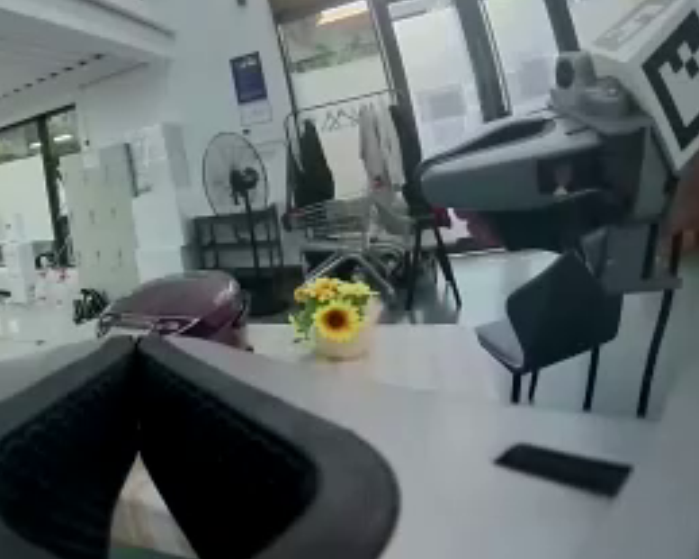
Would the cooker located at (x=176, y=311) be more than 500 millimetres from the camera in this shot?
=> yes
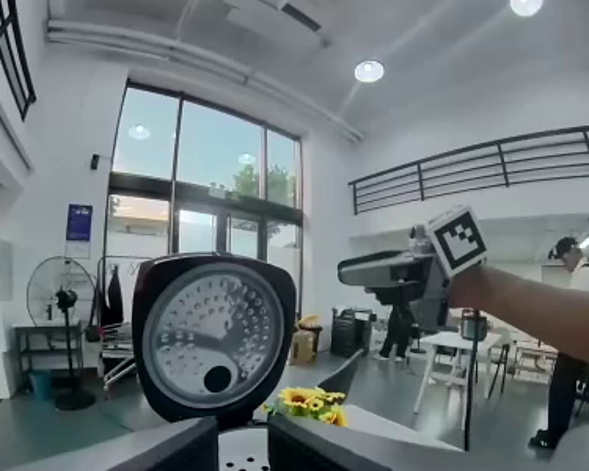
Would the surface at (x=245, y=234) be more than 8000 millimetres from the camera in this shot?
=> no
